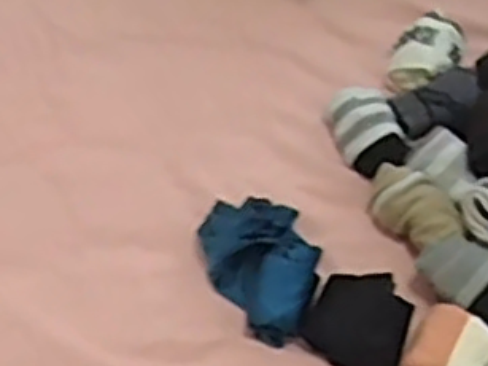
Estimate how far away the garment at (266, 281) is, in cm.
82.0
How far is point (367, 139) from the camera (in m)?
0.879
